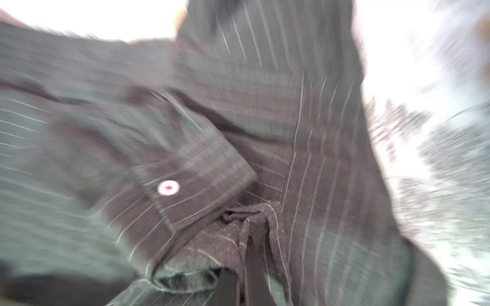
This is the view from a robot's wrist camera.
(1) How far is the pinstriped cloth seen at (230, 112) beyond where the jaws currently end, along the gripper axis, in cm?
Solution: 8.5
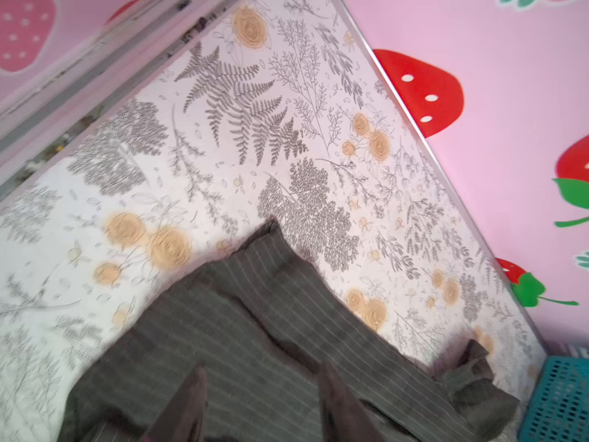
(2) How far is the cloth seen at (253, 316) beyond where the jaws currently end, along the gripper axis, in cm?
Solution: 13.2
